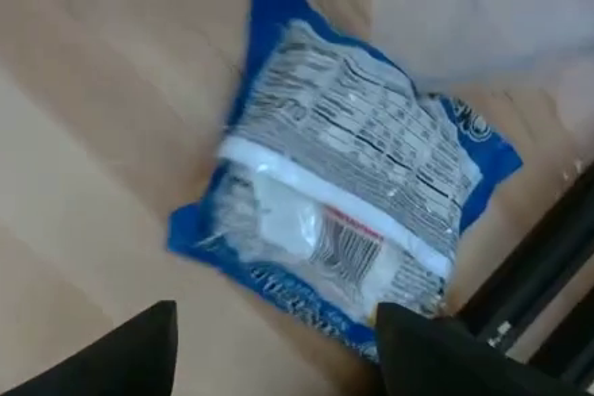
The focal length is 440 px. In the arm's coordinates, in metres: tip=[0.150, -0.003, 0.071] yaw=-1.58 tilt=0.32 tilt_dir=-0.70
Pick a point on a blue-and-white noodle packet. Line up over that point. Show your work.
Blue-and-white noodle packet: pixel (365, 164)
Going straight down, the gripper lands at: (232, 276)
Offset right in the picture ≈ 0.049 m
Offset up in the picture ≈ 0.043 m
Picture right, in the arm's axes = (cos(yaw), sin(yaw)) = (cos(-1.58), sin(-1.58)) = (-0.009, -1.000)
Picture up, in the arm's axes = (-sin(yaw), cos(yaw)) = (1.000, -0.009)
Move = offset right * picture right + offset up * picture up = 0.049 * (-0.009, -1.000) + 0.043 * (1.000, -0.009) = (0.043, -0.049) m
Goal = tip + move = (0.150, -0.003) + (0.043, -0.049) = (0.193, -0.052) m
Length of the move = sqrt(0.043^2 + (-0.049)^2) = 0.065 m
Already lined up (within 0.02 m)? 0.065 >= 0.02, so no
